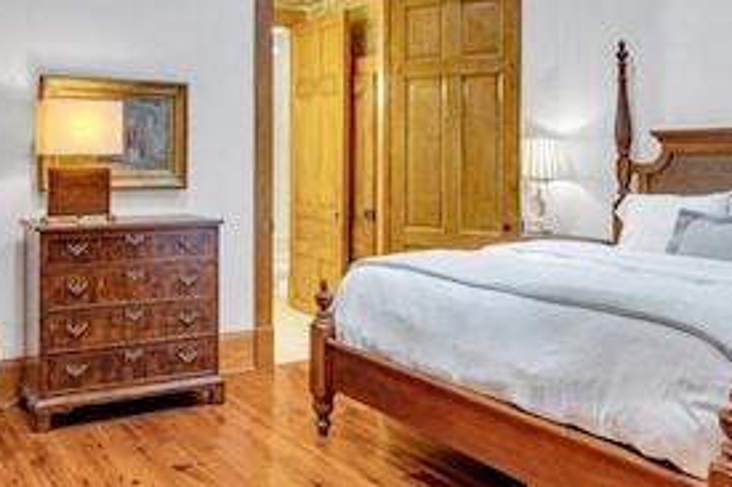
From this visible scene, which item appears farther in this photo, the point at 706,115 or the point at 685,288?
the point at 706,115

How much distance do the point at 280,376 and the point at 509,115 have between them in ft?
6.54

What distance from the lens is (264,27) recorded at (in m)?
4.59

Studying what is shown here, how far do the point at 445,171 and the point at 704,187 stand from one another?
4.60 feet

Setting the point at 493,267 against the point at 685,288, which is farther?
the point at 493,267

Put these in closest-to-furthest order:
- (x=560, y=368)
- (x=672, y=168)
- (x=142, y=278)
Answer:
(x=560, y=368), (x=142, y=278), (x=672, y=168)

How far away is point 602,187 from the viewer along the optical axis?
508 cm

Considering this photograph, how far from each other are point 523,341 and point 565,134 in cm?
276

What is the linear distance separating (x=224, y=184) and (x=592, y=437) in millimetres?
2655

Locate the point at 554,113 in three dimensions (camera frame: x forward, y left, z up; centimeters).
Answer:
(531, -119, 85)

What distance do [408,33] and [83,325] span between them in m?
2.70

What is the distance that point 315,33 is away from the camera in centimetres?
637

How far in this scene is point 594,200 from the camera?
16.8 ft

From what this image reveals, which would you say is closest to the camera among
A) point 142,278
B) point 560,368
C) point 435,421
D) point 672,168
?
point 560,368

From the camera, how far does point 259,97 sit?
4.62 meters

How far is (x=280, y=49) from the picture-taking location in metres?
8.12

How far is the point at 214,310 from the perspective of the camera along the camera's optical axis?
4124mm

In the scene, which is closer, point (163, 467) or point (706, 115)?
point (163, 467)

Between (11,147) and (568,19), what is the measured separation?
3442 millimetres

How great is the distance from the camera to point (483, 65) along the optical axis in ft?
15.7

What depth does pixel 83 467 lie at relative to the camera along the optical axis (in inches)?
130

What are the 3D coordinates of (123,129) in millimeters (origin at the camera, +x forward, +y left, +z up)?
(4069, 1259, 595)

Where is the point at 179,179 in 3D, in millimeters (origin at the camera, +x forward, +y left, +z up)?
(4390, 1035, 358)
